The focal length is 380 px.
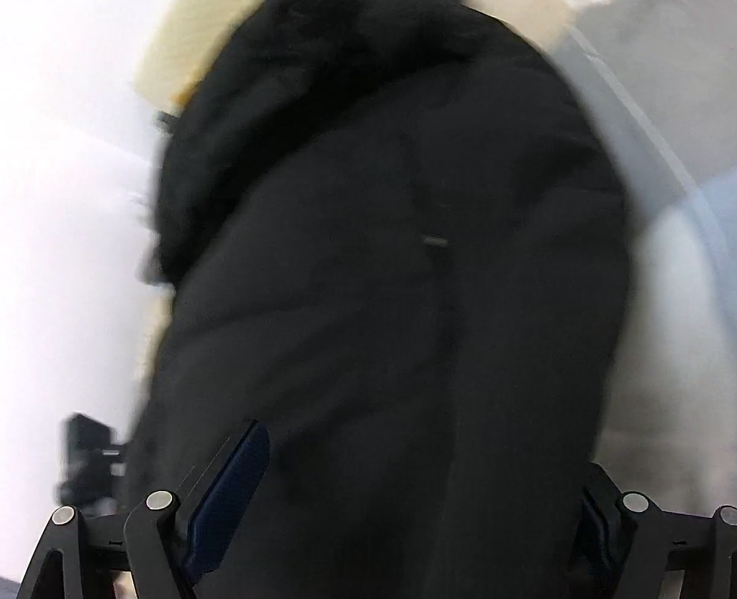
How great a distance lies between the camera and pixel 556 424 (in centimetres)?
7.9

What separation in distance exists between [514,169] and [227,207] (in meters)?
0.302

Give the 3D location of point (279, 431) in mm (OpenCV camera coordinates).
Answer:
(-33, 48, 130)

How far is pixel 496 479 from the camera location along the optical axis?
76mm

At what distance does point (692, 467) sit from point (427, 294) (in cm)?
10.7

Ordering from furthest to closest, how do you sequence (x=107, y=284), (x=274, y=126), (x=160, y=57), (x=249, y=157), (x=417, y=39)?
(x=107, y=284)
(x=160, y=57)
(x=249, y=157)
(x=274, y=126)
(x=417, y=39)

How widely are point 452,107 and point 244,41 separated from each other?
218 millimetres

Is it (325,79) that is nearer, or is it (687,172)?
(687,172)

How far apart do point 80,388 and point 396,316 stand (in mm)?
1604

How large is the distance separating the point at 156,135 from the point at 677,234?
6.527ft

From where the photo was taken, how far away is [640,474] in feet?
0.260

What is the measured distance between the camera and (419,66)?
0.776 feet

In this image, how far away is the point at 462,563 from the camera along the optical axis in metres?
0.066

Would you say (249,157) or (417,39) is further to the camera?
(249,157)

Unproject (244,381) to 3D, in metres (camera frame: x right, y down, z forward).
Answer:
(-0.054, 0.035, 0.153)

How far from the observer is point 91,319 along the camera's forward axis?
1278 millimetres

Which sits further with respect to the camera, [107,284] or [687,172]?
[107,284]

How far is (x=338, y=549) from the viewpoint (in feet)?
0.326

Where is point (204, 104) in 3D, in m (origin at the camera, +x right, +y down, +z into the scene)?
(-0.157, -0.186, 0.297)

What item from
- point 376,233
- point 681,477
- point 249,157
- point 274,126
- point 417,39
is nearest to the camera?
point 681,477

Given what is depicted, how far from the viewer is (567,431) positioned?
77 mm

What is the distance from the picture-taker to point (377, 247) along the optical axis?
0.528 ft

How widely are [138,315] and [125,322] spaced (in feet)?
0.230
